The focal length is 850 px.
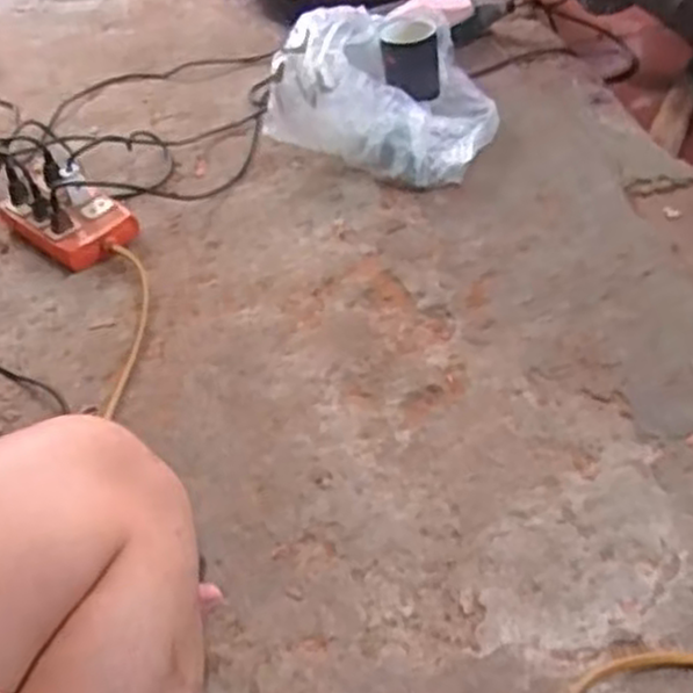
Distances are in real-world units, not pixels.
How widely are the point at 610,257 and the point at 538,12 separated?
624 millimetres

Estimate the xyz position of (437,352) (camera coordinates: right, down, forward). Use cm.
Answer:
(9.6, 0.6, 91.2)

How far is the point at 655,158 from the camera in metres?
1.048

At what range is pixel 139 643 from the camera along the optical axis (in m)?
0.484

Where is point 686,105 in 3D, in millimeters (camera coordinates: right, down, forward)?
(470, -333, 1193)

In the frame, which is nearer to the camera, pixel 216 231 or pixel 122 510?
pixel 122 510

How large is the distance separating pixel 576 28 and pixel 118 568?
125.3 cm

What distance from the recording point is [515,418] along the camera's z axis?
0.840 metres

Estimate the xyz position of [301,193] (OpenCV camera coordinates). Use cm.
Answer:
(-5.9, -19.9, 111.4)

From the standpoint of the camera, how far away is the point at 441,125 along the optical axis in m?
1.111

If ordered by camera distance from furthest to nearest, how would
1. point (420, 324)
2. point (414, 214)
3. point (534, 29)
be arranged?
1. point (534, 29)
2. point (414, 214)
3. point (420, 324)

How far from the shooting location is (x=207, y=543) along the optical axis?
2.519 feet

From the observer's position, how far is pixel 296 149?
1.171 metres

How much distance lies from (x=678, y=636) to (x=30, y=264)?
2.711ft

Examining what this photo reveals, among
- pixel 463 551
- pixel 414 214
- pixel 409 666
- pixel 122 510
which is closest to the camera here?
pixel 122 510

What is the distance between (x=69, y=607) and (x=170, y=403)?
0.405 m

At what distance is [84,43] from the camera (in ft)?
4.745

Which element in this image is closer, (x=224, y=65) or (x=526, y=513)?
(x=526, y=513)

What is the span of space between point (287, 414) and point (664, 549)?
0.370 metres

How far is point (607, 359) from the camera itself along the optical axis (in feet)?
2.847

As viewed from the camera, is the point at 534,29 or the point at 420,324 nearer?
the point at 420,324

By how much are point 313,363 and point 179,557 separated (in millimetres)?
396

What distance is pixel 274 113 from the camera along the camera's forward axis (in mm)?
1133
